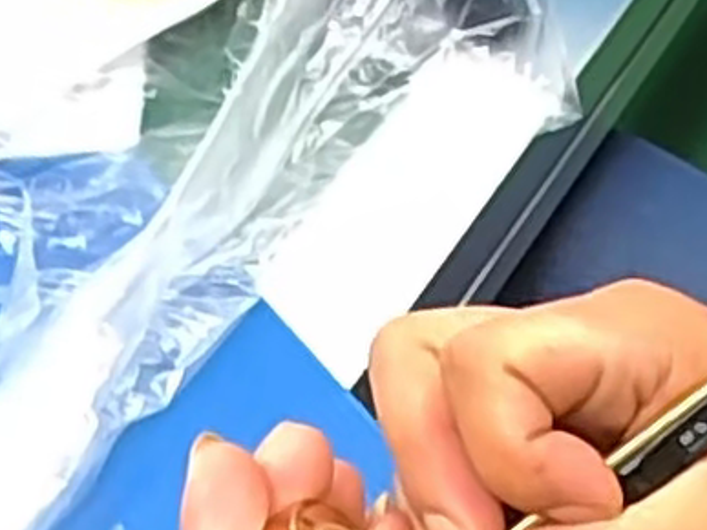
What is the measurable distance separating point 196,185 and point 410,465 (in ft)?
0.474

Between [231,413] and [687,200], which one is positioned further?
[687,200]

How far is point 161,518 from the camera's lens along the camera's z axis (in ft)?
1.156

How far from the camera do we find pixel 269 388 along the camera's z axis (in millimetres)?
372

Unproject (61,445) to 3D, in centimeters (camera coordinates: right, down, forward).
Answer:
(-8.3, 5.1, 35.9)

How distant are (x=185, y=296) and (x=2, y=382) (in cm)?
5.8

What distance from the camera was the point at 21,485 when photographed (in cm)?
35.5

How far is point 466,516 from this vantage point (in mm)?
235

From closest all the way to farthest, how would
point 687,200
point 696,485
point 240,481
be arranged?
point 240,481
point 696,485
point 687,200

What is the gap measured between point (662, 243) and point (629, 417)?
300mm

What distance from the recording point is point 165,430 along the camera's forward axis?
1.189 ft

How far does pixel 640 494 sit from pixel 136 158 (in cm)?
23.7

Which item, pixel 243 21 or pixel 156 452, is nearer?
pixel 156 452

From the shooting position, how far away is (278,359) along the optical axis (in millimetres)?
375

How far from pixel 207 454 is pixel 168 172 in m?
0.224

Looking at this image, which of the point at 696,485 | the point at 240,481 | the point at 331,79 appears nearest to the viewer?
the point at 240,481

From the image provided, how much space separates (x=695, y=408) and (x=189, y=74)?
25.7 centimetres

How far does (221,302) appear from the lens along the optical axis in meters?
0.377

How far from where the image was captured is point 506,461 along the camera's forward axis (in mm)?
226

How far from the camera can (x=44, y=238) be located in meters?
0.393

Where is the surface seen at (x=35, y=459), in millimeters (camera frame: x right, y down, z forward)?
(-90, 55, 359)

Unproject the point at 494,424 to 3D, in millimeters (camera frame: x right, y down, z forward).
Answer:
(26, 29, 227)

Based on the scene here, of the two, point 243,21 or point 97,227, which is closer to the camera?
point 97,227
